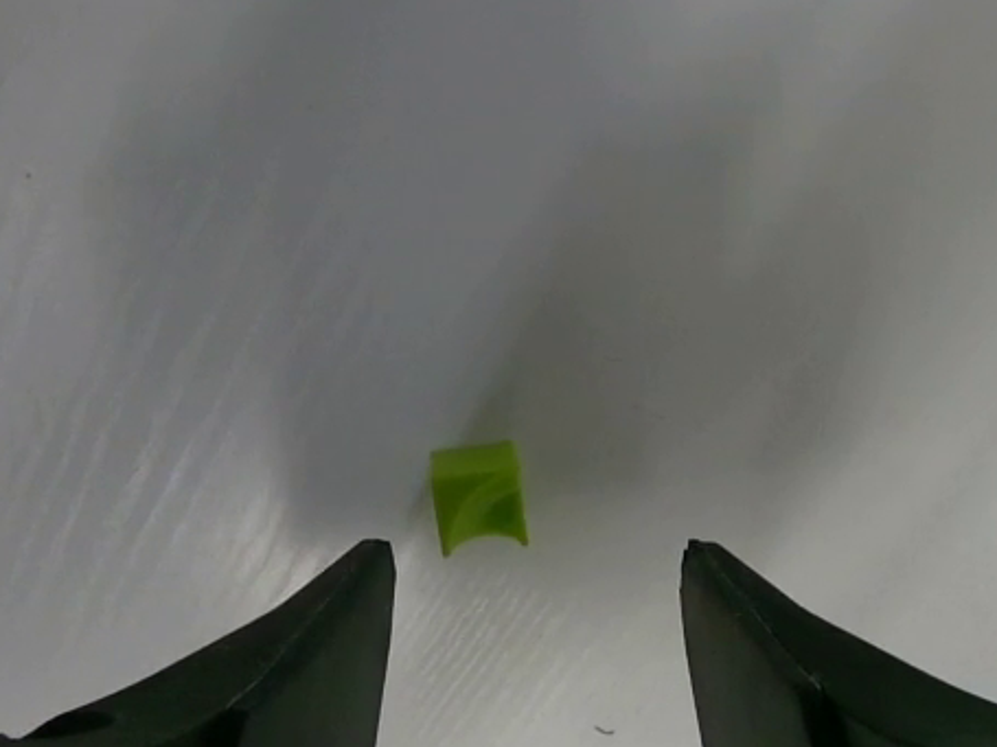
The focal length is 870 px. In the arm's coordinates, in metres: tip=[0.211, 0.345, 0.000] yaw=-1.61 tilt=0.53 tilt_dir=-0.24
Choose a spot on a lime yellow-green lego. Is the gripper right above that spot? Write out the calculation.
Lime yellow-green lego: pixel (478, 498)
Spot straight below the gripper: (526, 536)
Offset right in the image ≈ -0.008 m
Offset up in the image ≈ 0.010 m
Image right, in the arm's axes = (cos(yaw), sin(yaw)) = (cos(-1.61), sin(-1.61)) = (-0.039, -0.999)
Image up, in the arm's axes = (-sin(yaw), cos(yaw)) = (0.999, -0.039)
Move = offset right × image right + offset up × image up = -0.008 × (-0.039, -0.999) + 0.010 × (0.999, -0.039) = (0.010, 0.008) m
Target = tip + move = (0.211, 0.345) + (0.010, 0.008) = (0.221, 0.353) m
Distance to move = √(0.010² + 0.008²) = 0.013 m
Lined up (within 0.02 m)? 0.013 < 0.02, so yes
